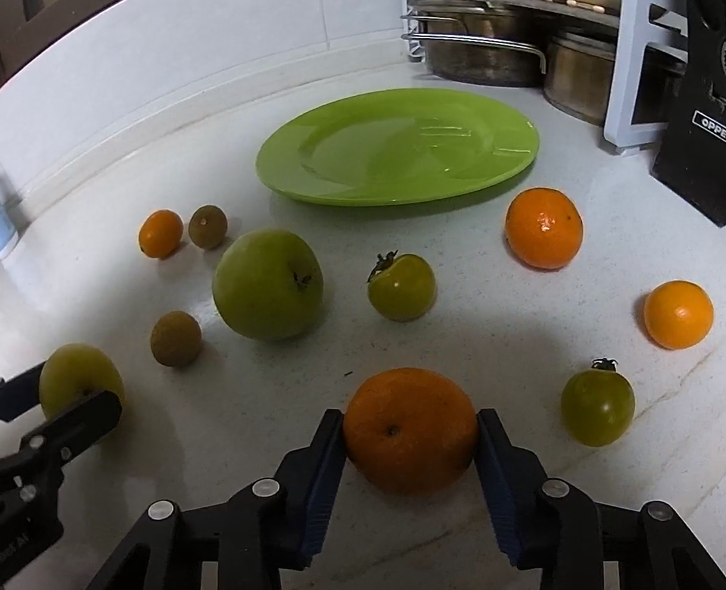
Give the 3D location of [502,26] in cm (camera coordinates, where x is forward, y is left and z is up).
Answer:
(32.3, -15.0, 32.1)

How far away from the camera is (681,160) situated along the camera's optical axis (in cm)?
18.9

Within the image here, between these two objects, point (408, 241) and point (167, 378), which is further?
point (408, 241)

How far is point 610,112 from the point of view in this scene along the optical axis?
8.58 inches

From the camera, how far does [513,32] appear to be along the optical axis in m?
0.33

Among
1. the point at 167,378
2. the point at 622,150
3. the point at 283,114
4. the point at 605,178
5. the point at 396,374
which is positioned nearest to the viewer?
the point at 396,374

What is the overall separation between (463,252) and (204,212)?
16.2 centimetres

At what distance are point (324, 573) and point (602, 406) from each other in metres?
0.11

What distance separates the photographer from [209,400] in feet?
0.50

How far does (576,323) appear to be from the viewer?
0.15 meters

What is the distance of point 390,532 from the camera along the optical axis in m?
0.10

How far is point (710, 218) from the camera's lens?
179 mm

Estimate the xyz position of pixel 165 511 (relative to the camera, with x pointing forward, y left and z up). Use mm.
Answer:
(65, 48, -48)

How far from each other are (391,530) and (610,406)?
0.09 meters

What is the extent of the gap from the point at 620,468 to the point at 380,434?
0.09m

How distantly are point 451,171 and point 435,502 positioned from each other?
20.4 cm

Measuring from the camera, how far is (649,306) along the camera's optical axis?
0.418 ft

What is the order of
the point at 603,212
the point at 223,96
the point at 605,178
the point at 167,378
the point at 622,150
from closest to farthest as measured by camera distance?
the point at 167,378 < the point at 603,212 < the point at 605,178 < the point at 622,150 < the point at 223,96

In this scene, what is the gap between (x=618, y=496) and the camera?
9.3 cm

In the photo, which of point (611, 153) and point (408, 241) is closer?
point (408, 241)

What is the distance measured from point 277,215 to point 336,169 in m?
0.06

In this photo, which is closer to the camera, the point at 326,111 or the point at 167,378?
the point at 167,378

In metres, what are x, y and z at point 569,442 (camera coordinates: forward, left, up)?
(0.113, -0.075, -0.054)
